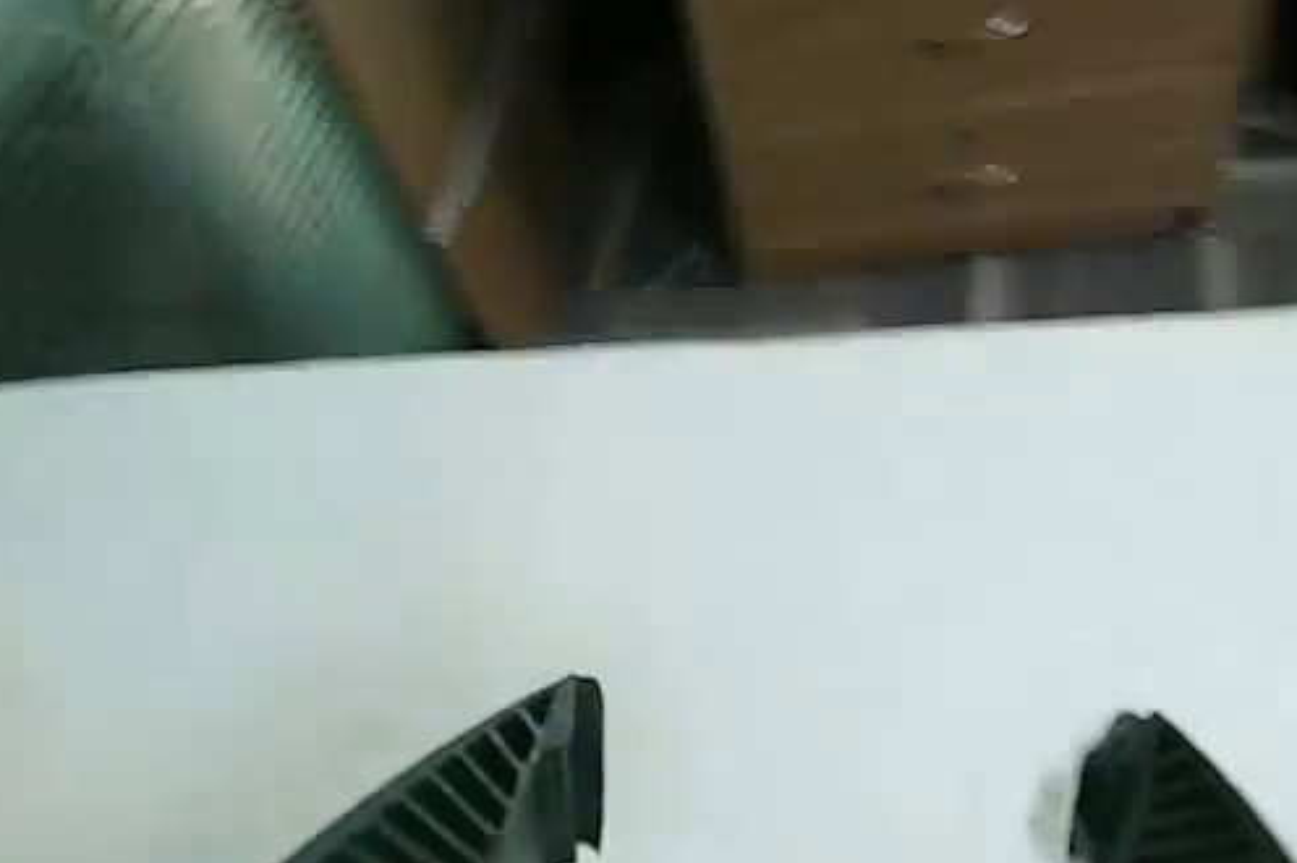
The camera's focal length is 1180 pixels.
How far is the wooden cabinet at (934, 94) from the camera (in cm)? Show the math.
Physical size ≈ 58.7 cm
Opposite edges: (704, 94), (1235, 94)
Size in the image = 1235 − 704 = 531 px
Distance = focal length × physical size ÷ size in the image = 1180 × 58.7 ÷ 531 = 130.4 cm
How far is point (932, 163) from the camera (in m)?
1.430
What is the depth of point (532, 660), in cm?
42.2
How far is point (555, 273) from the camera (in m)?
1.701
